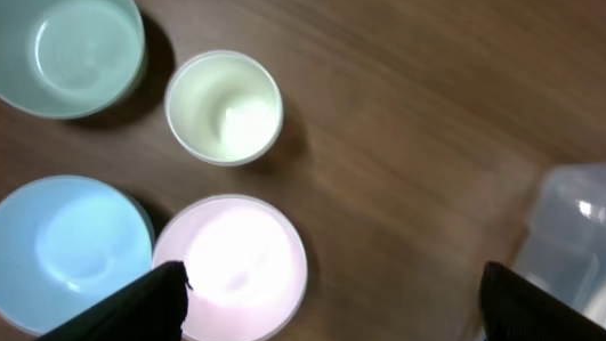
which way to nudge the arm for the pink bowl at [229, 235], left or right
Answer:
left
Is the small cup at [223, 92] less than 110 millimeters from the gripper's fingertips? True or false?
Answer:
False.
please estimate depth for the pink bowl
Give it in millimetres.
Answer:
330
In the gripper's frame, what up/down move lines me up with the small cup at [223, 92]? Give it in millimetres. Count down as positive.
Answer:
23
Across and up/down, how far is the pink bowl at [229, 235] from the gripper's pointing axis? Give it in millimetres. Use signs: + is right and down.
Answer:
(-95, 142)
